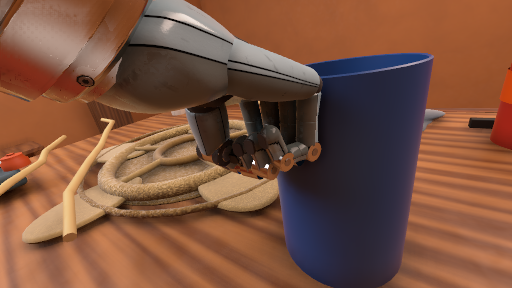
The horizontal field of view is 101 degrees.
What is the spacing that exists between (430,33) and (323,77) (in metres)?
2.485

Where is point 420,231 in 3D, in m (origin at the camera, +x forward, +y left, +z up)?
(0.290, -0.223, -0.119)

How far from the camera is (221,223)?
1.191 feet

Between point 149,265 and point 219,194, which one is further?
point 219,194

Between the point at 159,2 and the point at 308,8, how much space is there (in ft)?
9.119

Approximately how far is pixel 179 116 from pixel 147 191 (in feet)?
2.702

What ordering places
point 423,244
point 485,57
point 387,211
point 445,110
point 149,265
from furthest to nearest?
point 485,57
point 445,110
point 149,265
point 423,244
point 387,211

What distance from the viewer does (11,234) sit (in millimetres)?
425

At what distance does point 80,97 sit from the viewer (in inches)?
2.71

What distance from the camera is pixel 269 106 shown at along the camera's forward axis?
6.96 inches

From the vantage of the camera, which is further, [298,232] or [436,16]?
[436,16]

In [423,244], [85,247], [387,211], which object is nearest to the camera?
[387,211]

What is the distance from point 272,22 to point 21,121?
8.726 ft

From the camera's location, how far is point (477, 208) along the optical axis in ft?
1.019

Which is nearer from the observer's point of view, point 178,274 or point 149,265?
point 178,274

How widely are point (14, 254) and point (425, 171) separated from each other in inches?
29.77

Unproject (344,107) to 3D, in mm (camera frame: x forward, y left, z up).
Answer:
(158, -65, 27)

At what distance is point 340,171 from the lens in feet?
0.590

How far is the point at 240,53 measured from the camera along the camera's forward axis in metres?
0.084

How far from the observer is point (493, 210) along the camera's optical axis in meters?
0.303

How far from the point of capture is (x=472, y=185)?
355 mm

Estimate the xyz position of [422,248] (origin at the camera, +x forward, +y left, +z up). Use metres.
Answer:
(0.267, -0.208, -0.131)

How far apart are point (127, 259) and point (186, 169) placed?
10.06 inches
